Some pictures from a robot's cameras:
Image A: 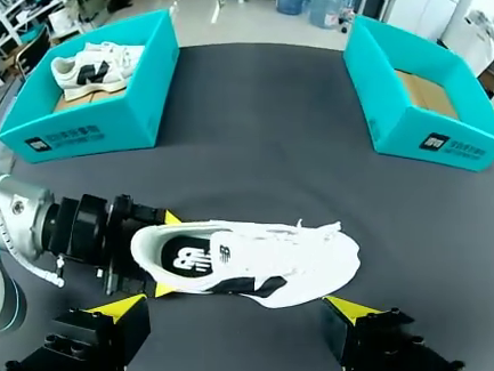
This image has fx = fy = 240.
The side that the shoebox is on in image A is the right.
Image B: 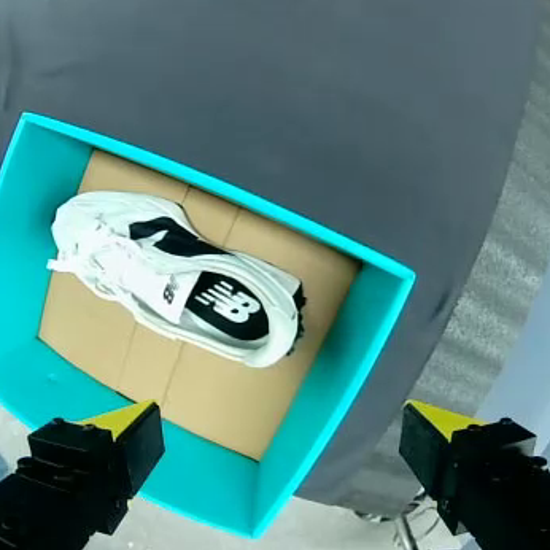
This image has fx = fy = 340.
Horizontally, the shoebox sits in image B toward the left.
